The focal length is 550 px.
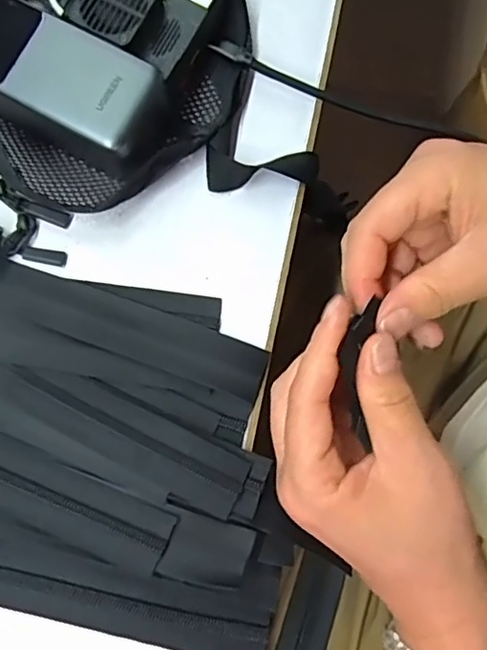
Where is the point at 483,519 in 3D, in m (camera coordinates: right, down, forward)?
(0.125, 0.101, 0.306)

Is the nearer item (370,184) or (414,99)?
(370,184)

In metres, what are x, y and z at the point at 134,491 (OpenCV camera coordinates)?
(-0.056, 0.085, 0.280)

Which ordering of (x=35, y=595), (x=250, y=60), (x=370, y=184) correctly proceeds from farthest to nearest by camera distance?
1. (x=370, y=184)
2. (x=250, y=60)
3. (x=35, y=595)

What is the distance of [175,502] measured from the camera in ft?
0.926

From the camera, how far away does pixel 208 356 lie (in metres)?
0.306

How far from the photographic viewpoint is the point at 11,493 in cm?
27.8

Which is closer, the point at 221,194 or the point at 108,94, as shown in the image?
the point at 108,94

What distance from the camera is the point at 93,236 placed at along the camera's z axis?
1.052 ft

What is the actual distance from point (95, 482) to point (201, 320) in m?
0.102

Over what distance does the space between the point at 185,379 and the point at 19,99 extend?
17.6cm

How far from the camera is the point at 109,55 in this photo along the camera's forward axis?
0.286m

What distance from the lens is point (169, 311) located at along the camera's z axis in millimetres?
311

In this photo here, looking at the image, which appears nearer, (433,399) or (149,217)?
(149,217)

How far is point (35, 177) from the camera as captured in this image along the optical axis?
28.8cm

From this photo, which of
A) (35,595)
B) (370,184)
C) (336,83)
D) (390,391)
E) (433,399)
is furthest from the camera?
(336,83)

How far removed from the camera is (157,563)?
10.69 inches

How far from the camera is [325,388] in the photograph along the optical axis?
0.236m

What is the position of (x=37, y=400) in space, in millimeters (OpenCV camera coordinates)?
(-110, 40, 288)

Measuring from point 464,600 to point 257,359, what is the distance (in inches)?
5.60

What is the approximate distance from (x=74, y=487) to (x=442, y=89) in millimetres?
1735

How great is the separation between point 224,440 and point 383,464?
90mm

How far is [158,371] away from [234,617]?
0.424 ft
